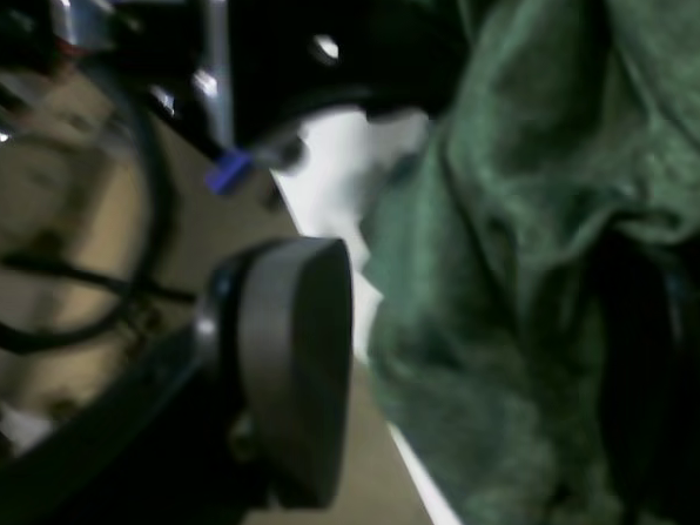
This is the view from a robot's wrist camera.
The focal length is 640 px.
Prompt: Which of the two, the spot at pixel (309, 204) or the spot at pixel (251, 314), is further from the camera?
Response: spot at pixel (309, 204)

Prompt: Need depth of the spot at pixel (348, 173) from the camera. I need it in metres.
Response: 0.294

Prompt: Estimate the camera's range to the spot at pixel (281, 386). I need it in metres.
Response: 0.088

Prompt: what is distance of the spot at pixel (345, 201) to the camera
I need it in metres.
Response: 0.291

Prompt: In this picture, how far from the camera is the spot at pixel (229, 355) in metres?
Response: 0.089

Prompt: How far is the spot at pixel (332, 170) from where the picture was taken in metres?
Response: 0.305

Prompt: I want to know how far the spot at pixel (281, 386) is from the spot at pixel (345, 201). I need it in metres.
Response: 0.207

